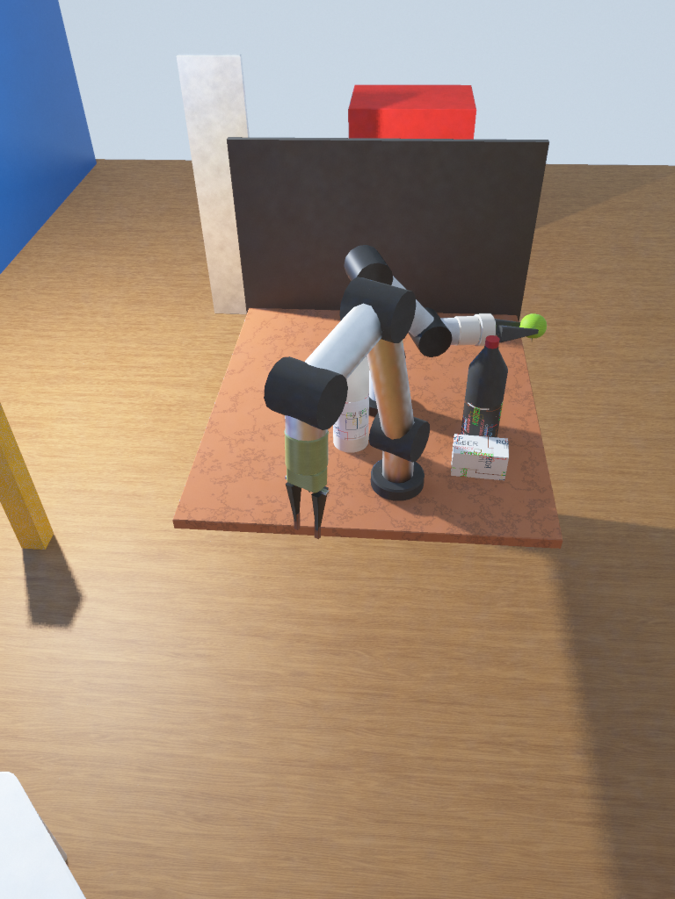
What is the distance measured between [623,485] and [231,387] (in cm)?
174.8

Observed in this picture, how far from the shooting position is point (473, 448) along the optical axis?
164.4cm

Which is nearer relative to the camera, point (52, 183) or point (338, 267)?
point (338, 267)

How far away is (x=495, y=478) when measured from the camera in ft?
5.458

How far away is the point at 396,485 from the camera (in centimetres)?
160.6

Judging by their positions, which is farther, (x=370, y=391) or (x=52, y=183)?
(x=52, y=183)

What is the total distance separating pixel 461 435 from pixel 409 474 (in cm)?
17.7

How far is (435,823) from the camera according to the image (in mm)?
1910

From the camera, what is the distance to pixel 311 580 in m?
2.543

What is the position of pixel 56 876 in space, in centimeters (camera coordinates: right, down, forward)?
(-55.8, 84.9, 141.0)

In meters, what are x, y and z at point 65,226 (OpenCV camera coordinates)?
(-1.896, -1.553, 4.949)

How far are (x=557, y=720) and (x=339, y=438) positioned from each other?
1.133 meters

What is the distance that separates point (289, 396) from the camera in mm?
1121

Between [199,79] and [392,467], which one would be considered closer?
[392,467]

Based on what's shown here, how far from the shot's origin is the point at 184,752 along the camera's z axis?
6.793 ft

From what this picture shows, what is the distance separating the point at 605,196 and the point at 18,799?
5212 millimetres

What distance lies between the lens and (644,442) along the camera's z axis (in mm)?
3087
